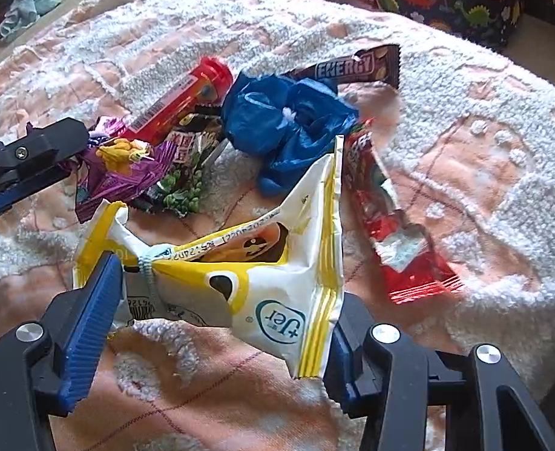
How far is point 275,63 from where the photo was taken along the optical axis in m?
0.260

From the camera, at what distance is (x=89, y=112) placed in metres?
0.277

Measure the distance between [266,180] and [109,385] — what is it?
0.126 metres

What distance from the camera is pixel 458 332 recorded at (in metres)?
0.141

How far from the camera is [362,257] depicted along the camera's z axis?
0.162 m

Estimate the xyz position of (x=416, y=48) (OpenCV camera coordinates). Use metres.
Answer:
(0.104, -0.119, 0.231)

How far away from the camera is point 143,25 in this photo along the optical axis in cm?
37.3

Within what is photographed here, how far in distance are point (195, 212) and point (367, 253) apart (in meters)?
0.093

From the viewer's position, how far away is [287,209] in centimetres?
12.1

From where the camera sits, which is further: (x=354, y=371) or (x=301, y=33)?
(x=301, y=33)

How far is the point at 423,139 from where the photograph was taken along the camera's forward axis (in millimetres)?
191

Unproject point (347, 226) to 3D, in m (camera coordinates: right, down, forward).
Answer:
(0.033, 0.001, 0.174)

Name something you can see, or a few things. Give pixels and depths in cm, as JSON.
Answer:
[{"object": "crumpled blue plastic bag", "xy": [288, 122], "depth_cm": 19.2}, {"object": "brown energy bar wrapper", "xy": [355, 68], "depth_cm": 20.8}, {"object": "green-printed wrapper", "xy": [185, 189], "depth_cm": 20.3}, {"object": "purple wrapper", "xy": [118, 177], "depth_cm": 16.5}, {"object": "yellow-and-white snack bag", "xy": [258, 286], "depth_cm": 9.4}, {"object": "red tube", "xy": [185, 104], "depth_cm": 22.4}]

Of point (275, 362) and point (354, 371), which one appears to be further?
point (275, 362)

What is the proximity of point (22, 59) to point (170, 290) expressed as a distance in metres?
0.638

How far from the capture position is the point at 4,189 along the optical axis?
0.120m

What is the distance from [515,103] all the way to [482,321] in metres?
0.138

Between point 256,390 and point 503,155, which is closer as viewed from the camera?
point 256,390
